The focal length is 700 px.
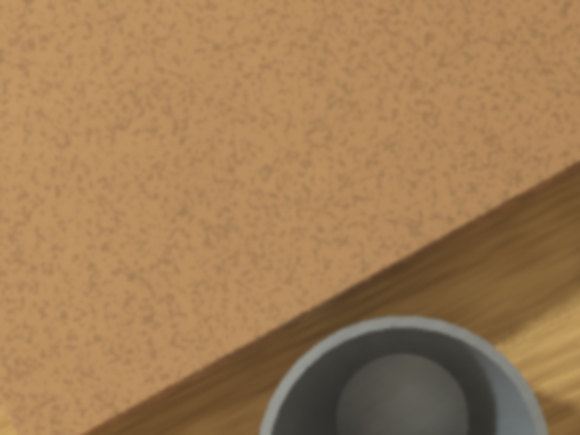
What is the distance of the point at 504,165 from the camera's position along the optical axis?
0.224 metres

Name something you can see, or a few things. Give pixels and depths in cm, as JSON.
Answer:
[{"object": "box", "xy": [214, 71], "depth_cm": 24.3}]

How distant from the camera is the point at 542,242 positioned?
0.837 feet

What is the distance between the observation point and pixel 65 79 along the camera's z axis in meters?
0.250

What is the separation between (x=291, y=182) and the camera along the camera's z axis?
0.234 m

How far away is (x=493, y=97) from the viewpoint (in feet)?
0.747

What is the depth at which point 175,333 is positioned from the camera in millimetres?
234

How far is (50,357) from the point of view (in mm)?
239

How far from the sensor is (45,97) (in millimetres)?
250
